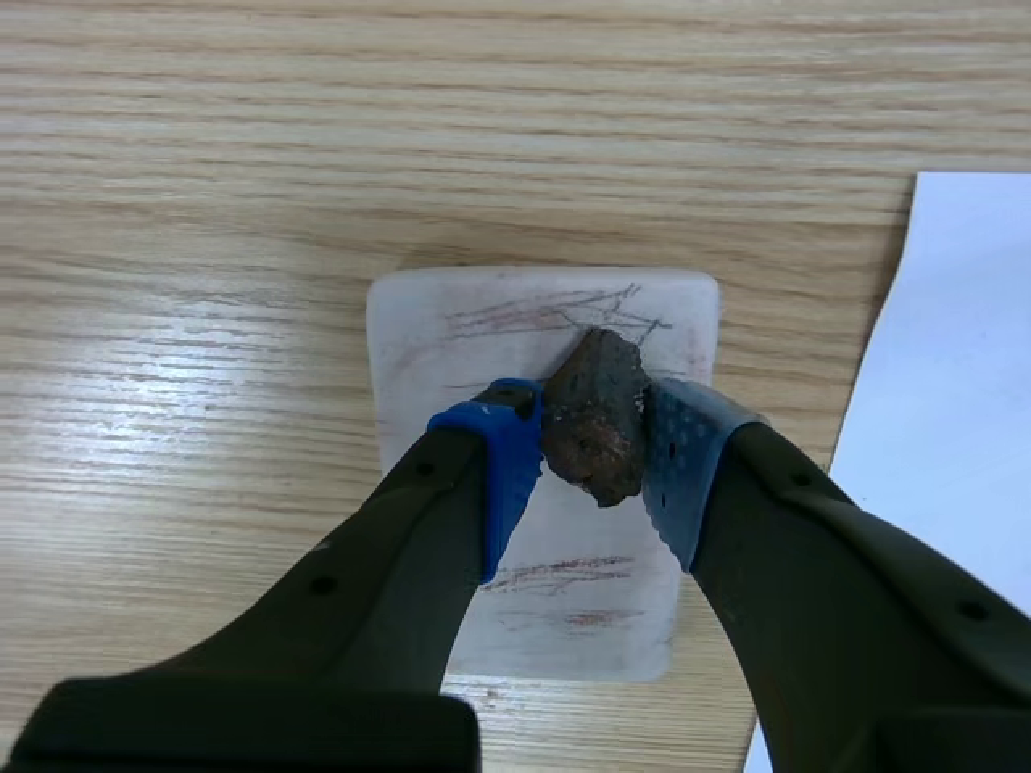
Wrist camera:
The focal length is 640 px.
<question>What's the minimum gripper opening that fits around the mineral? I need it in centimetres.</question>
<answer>My estimate is 2.0 centimetres.</answer>
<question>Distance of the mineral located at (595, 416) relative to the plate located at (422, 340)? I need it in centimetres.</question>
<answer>Straight line: 3.6 centimetres.</answer>
